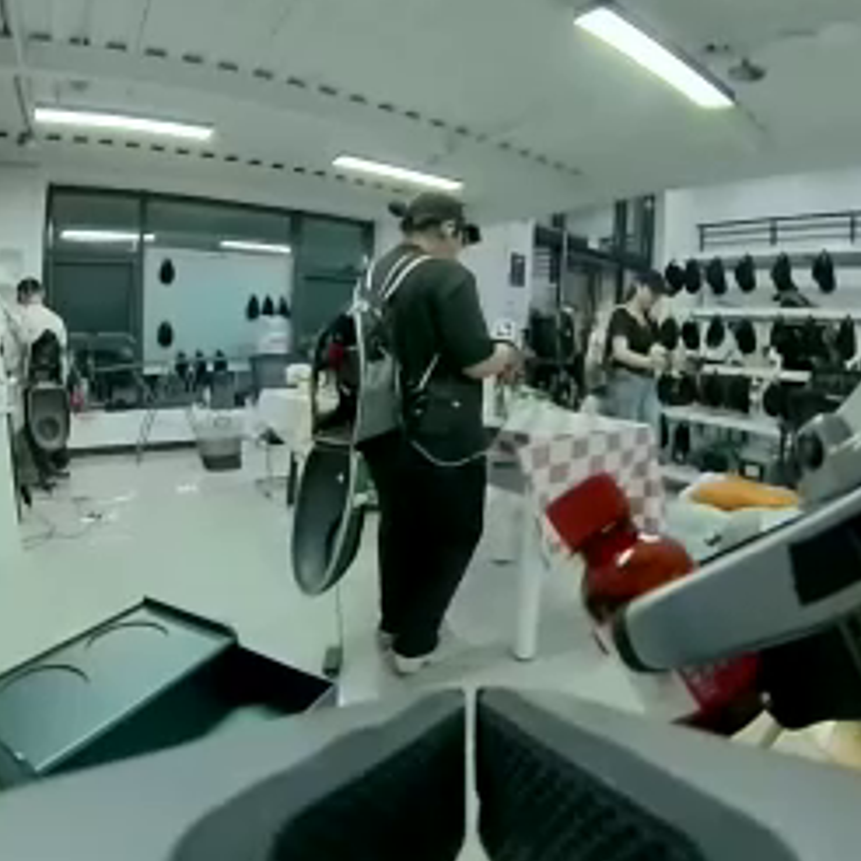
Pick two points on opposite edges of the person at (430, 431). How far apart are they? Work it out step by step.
Real span ≈ 36.6 cm
Endpoints: (357, 428), (486, 435)
Span in pixels = √((486 - 357)² + (435 - 428)²) = 129 px
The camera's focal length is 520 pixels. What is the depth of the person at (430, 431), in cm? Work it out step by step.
Depth = focal length · real span / span in pixels = 520 · 36.6 / 129 = 147.5 cm
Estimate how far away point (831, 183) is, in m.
5.39
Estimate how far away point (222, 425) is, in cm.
411.1
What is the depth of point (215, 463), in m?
4.08
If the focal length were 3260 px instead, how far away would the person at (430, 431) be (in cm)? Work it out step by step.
Depth = focal length · real span / span in pixels = 3260 · 36.6 / 129 = 924.9 cm
